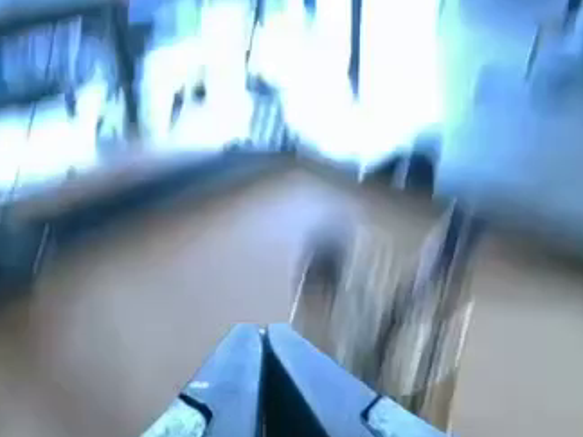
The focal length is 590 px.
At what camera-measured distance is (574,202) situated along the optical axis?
7.075 ft

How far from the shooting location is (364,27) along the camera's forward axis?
3.645 meters

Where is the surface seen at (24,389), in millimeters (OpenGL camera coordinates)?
(-176, -113, -362)

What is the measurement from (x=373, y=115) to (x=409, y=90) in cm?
38.3

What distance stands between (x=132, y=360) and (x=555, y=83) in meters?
3.161

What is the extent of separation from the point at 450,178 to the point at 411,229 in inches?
3.55

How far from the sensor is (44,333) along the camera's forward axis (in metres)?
0.408

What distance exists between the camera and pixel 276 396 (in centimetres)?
8.7

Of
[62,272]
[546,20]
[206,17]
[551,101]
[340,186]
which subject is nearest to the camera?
[62,272]

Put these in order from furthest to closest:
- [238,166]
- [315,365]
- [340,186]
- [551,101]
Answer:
[551,101]
[238,166]
[340,186]
[315,365]

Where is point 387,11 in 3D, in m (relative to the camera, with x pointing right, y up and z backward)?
(0.561, 1.241, -3.709)

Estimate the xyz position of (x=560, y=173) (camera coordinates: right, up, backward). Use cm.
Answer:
(98.2, 16.2, -233.8)

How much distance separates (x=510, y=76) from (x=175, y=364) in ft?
10.517

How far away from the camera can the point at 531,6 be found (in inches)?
153.18

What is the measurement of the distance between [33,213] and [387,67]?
10.293ft

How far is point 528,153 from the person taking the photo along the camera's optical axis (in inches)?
98.24

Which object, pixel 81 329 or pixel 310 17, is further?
pixel 310 17

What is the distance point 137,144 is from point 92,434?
404 millimetres

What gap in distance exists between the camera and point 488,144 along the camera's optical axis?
2.580 metres

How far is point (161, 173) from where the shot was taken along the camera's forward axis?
1.977 ft

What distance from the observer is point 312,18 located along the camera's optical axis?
3.575 meters

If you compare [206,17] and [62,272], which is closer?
[62,272]
